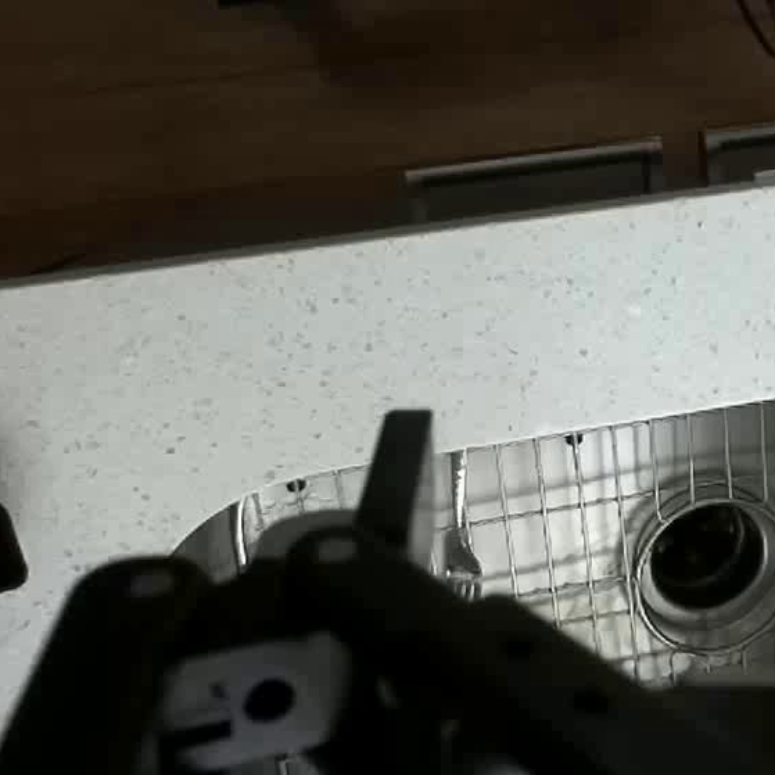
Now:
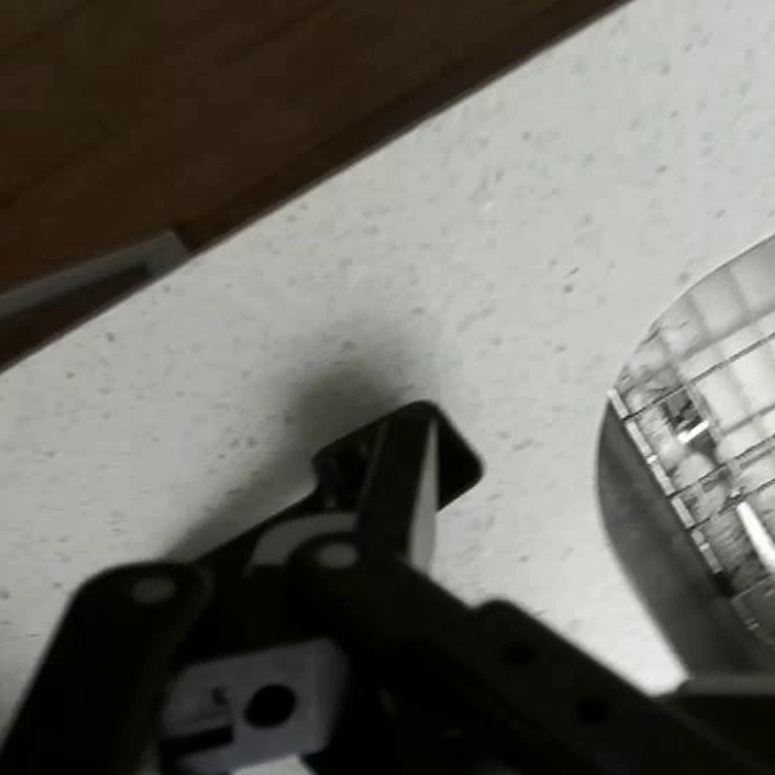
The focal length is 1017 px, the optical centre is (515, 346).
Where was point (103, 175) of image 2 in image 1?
out of view
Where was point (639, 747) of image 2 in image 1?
on the gripper
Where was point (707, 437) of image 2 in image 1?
hidden
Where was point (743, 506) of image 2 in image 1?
hidden
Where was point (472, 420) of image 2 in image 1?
[43, 532]
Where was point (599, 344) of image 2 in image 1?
[180, 505]
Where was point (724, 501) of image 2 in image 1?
hidden
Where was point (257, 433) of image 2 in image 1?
out of view
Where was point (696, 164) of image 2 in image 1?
[312, 390]
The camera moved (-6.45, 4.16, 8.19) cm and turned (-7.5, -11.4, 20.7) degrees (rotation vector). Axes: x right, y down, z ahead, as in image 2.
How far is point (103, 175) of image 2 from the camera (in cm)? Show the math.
Same point in image 1: out of view, so can't triangulate
Depth ≈ 130.2 cm
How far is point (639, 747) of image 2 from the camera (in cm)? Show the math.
Same point in image 1: it moves with the camera, so can't triangulate
Depth ≈ 7.8 cm
